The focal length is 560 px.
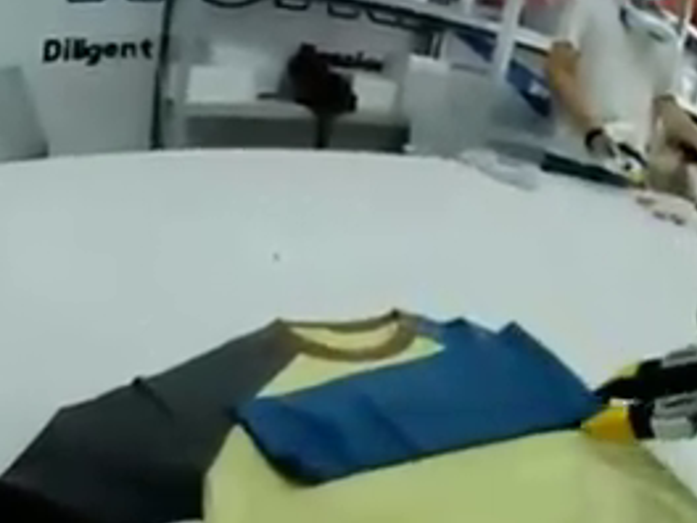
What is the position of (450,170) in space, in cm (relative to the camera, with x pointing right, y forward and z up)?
(23.6, 130.7, 22.1)

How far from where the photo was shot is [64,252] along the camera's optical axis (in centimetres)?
58.8

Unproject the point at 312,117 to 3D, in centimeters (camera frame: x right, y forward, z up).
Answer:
(-15.3, 233.3, 61.7)

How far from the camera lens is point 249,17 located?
2593 mm

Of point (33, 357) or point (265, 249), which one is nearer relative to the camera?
point (33, 357)

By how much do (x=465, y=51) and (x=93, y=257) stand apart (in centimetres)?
306.3

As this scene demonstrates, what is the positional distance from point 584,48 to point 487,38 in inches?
64.89

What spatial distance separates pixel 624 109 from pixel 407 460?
1.627 metres

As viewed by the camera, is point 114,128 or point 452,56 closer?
point 114,128

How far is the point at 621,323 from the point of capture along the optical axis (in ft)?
2.091

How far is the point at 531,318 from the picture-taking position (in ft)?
1.959

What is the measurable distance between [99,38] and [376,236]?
2214mm

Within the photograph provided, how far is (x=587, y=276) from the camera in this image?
77.8cm

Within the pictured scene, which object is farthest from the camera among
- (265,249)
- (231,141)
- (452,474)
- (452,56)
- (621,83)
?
(452,56)

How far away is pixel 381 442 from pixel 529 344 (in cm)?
22.5

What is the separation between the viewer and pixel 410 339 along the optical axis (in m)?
0.500

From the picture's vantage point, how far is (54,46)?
7.214 feet

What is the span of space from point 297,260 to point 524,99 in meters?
3.346

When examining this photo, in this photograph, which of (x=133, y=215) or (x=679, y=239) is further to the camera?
(x=679, y=239)

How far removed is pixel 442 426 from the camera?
1.266 ft

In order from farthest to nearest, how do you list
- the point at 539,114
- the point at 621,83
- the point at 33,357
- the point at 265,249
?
1. the point at 539,114
2. the point at 621,83
3. the point at 265,249
4. the point at 33,357

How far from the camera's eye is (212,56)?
2.250m

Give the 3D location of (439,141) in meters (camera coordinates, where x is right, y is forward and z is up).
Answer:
(0.418, 2.597, 0.579)
